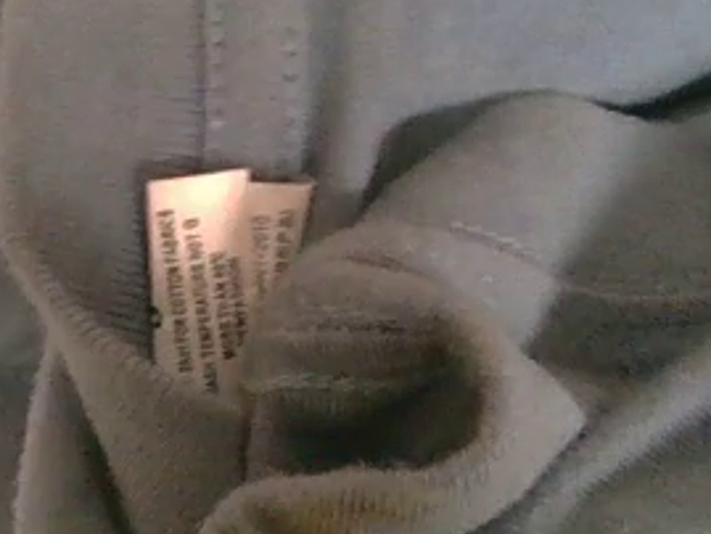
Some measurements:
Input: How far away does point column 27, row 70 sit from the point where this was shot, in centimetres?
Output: 12.8 centimetres
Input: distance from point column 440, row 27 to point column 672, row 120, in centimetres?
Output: 4.6 centimetres
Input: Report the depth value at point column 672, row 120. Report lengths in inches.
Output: 6.9 inches
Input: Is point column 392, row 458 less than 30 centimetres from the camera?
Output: Yep
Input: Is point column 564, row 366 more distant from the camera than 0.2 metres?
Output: Nope
